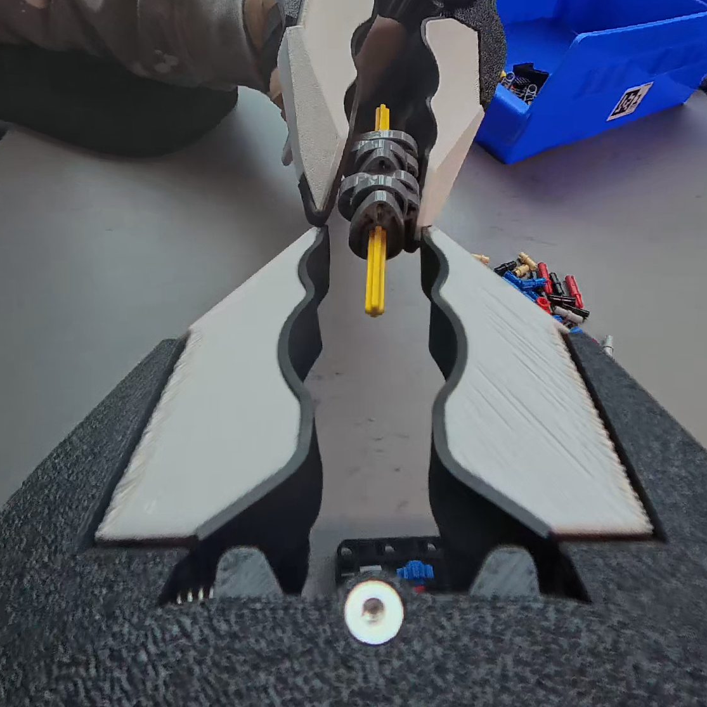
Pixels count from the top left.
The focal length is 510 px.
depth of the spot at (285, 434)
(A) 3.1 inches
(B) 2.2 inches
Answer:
(A) 3.1 inches
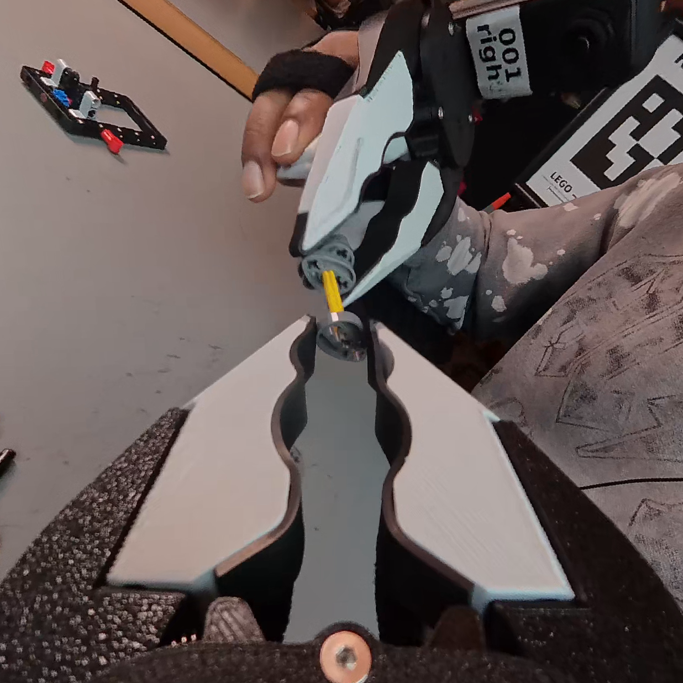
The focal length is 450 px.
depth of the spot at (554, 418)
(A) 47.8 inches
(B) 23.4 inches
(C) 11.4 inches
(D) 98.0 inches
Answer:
(C) 11.4 inches
